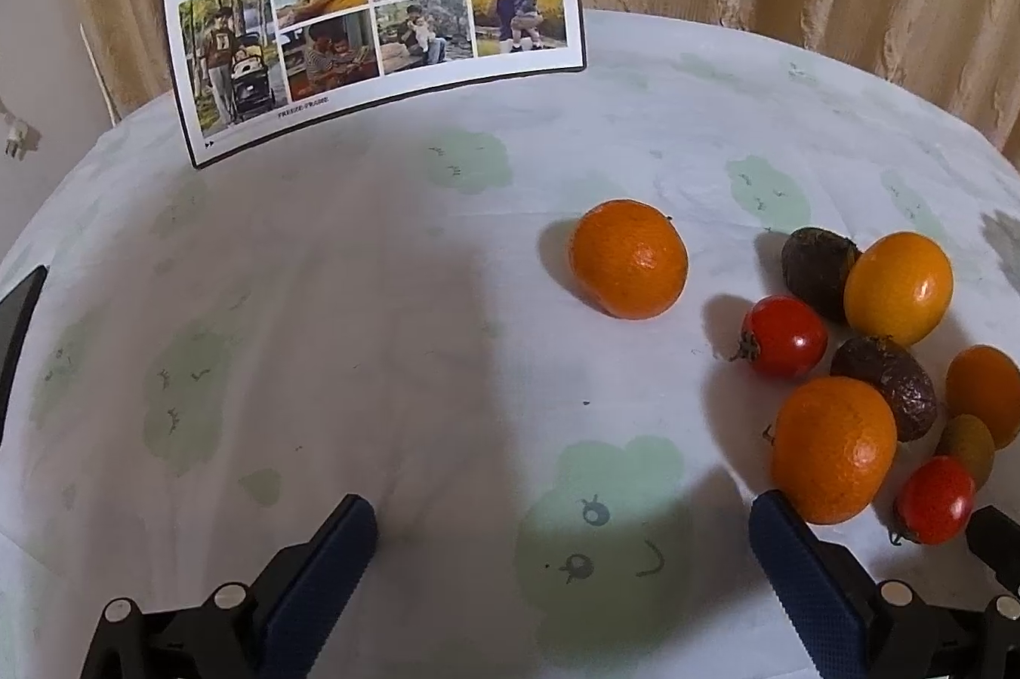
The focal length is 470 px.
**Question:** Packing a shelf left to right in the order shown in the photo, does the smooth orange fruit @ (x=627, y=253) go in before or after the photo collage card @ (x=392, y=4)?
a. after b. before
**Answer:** a

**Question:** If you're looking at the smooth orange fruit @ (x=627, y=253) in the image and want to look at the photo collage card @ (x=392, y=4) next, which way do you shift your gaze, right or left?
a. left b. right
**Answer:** a

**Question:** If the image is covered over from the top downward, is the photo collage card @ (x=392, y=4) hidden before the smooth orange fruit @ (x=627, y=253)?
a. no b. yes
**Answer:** b

